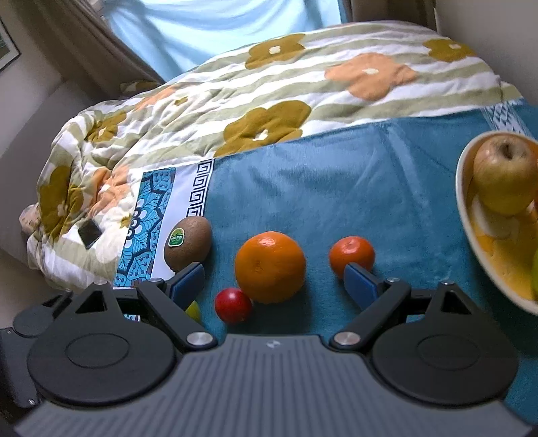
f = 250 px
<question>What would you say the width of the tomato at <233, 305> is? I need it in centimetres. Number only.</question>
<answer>3.2</answer>
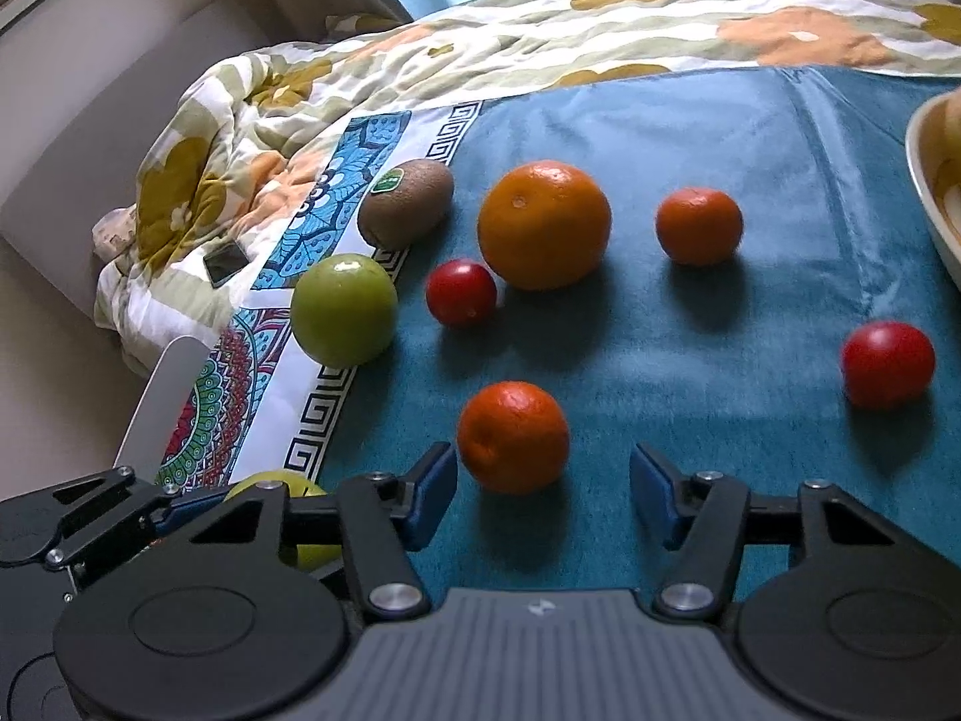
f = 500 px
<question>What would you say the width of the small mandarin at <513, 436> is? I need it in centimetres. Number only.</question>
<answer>3.8</answer>
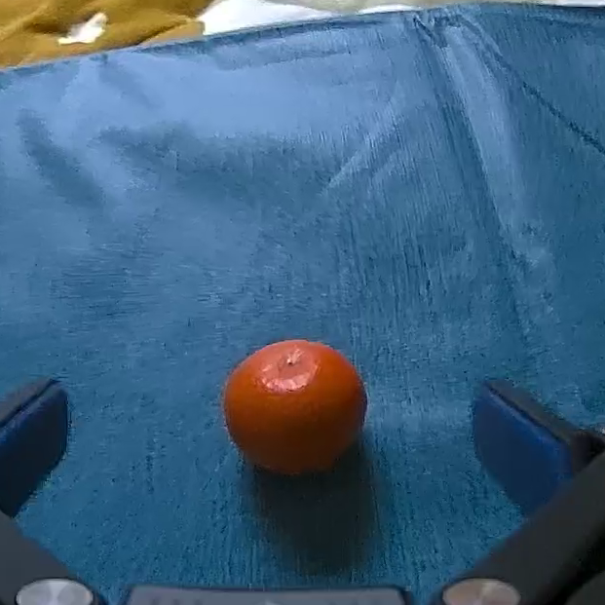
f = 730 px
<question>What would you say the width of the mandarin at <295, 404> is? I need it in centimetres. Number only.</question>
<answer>3.7</answer>
